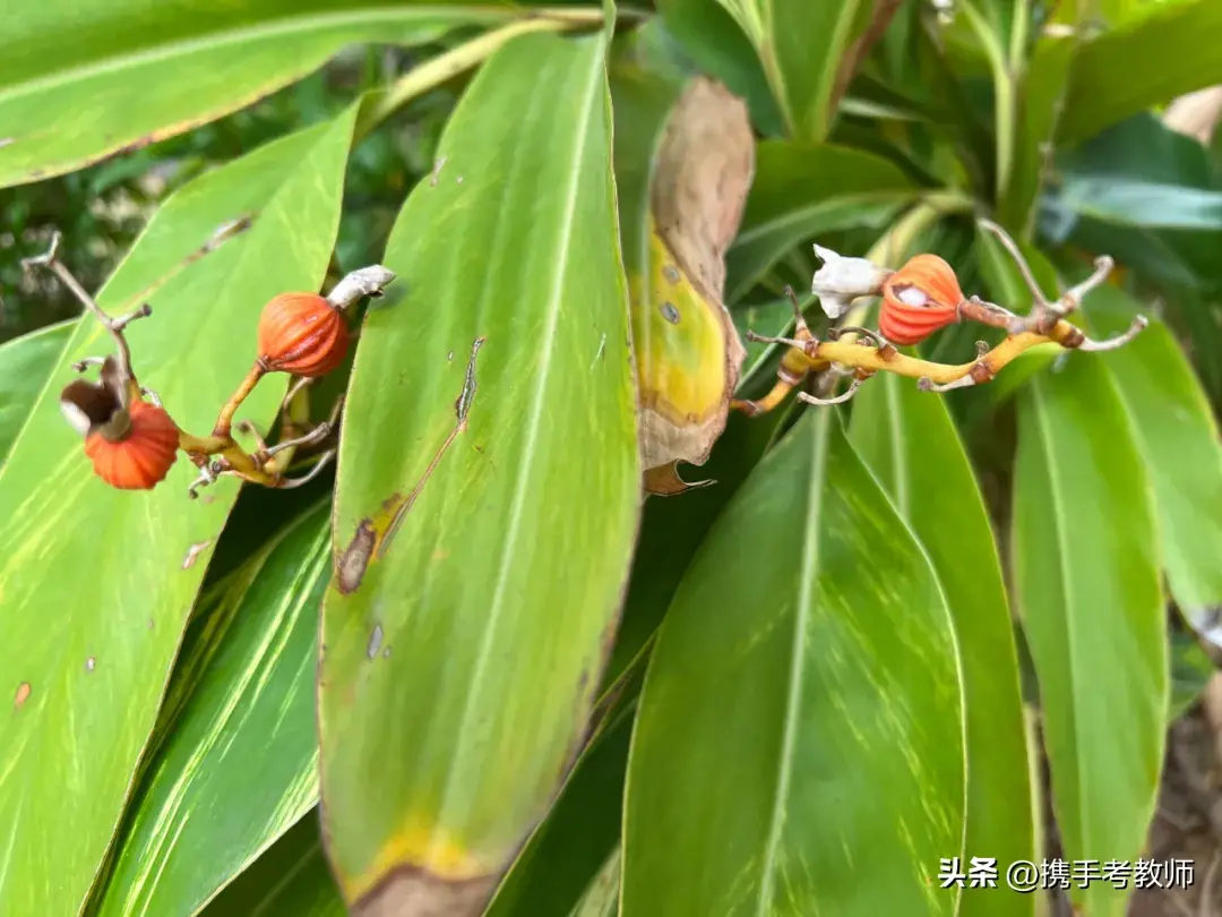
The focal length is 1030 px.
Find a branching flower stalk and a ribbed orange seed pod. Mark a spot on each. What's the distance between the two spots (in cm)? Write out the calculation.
Branching flower stalk: at (920, 319), depth ≈ 21.8 cm
Ribbed orange seed pod: at (919, 300), depth ≈ 21.6 cm
Difference across the image ≈ 0.4 cm
Depth difference = 21.8 − 21.6 = 0.2 cm
Distance = √(difference across the image² + depth difference²) = √(0.4² + 0.2²) = 0.4 cm
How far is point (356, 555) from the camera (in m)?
0.228
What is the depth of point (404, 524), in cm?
23.2
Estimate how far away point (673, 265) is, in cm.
28.1
